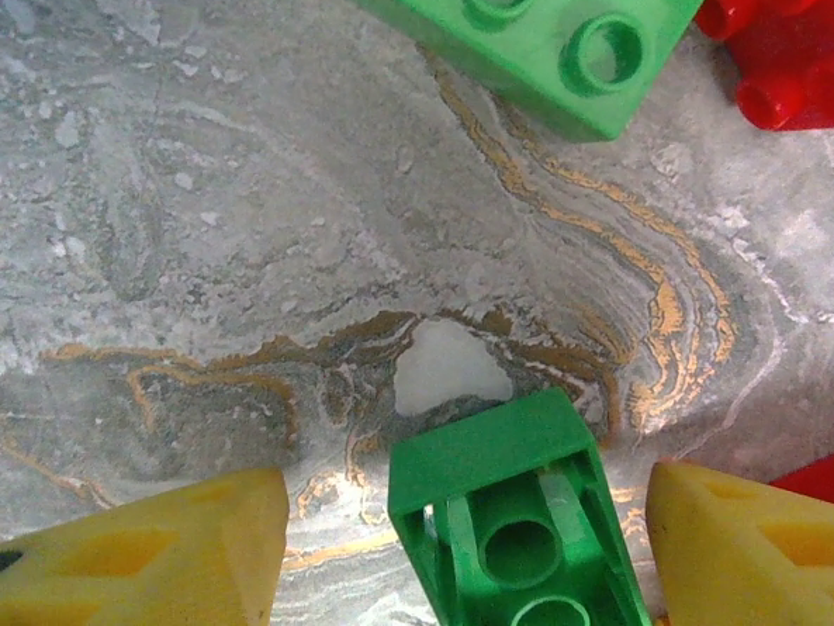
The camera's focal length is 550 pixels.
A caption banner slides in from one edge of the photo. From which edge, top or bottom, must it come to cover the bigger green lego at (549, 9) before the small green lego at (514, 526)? Top.
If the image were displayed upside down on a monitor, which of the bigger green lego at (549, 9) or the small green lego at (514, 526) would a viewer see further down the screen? The bigger green lego.
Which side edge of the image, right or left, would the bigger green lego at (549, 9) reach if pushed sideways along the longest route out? Left.
